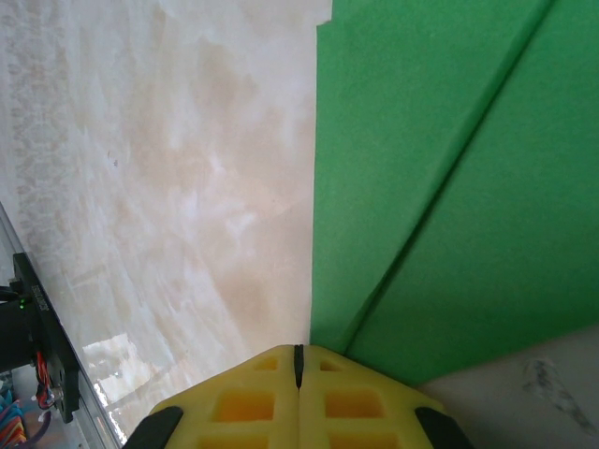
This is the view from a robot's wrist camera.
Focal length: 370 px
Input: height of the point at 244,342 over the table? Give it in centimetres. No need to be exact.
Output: 0 cm.
